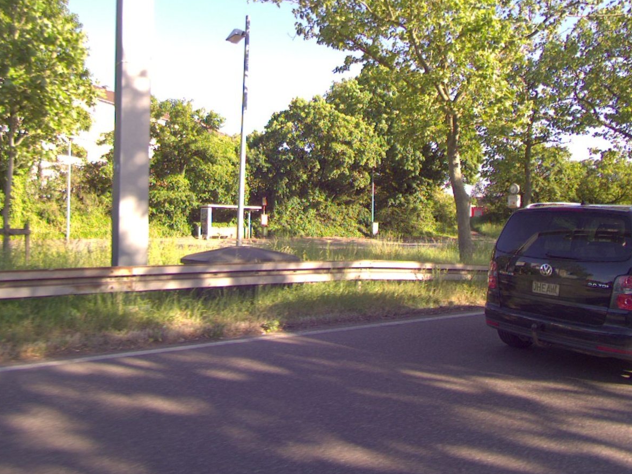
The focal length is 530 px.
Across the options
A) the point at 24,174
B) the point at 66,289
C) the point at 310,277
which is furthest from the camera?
the point at 24,174

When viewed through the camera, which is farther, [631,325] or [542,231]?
[631,325]

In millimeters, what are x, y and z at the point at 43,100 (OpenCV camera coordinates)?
(-4502, -2171, 8255)

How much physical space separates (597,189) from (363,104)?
35.2 meters

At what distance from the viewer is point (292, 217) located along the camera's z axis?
139ft

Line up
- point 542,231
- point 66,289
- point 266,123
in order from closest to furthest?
point 542,231 < point 66,289 < point 266,123

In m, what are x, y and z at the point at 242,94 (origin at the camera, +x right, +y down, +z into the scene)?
(-1.89, -3.54, 13.34)

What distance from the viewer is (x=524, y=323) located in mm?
4648

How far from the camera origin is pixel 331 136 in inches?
1470

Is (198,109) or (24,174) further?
(198,109)

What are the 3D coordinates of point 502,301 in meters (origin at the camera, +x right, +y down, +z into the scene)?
(1.58, 0.52, 4.75)

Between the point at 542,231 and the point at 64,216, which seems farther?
the point at 64,216

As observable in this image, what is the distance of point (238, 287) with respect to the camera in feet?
25.9

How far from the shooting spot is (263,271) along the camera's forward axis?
304 inches

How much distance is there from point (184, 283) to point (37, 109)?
443cm

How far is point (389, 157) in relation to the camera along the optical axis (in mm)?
43346

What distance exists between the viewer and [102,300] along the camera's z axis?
626 centimetres

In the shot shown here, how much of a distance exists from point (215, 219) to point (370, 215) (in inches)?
566

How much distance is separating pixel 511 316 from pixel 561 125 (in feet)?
57.1

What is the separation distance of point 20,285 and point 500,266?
5.06 metres

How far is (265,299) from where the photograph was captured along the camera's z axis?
24.8 ft

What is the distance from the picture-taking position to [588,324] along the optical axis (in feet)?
14.2

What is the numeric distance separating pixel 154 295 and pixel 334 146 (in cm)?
2988
